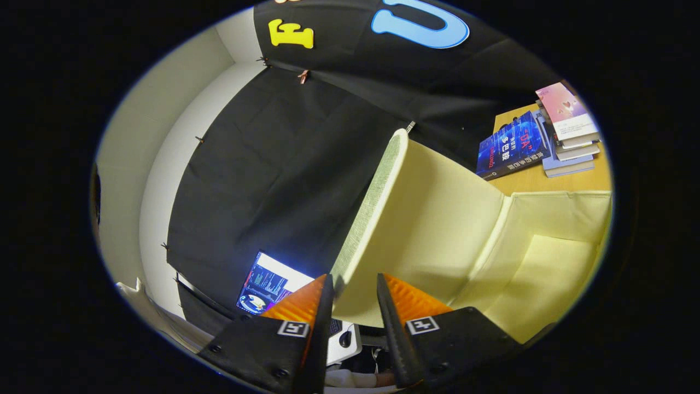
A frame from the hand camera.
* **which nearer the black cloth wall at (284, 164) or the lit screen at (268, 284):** The lit screen
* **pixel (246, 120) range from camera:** 0.833 m
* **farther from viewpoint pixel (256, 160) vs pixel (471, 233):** Pixel (256, 160)
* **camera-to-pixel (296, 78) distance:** 0.837 m
